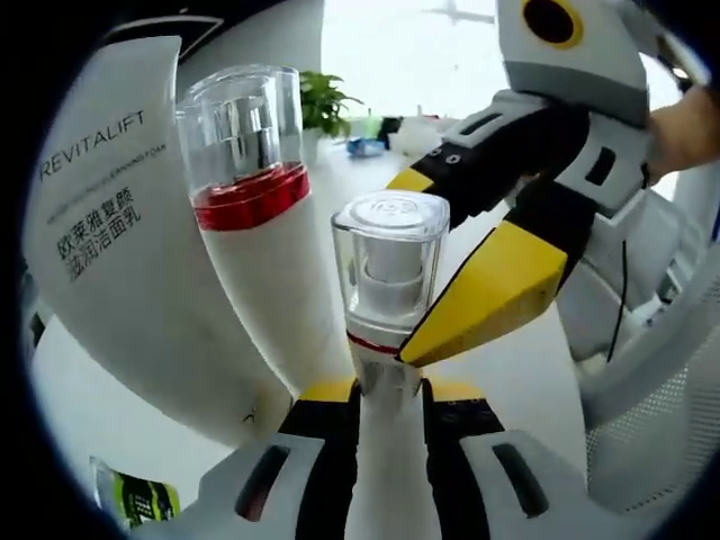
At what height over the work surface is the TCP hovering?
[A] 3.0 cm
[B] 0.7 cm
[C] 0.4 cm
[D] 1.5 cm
A
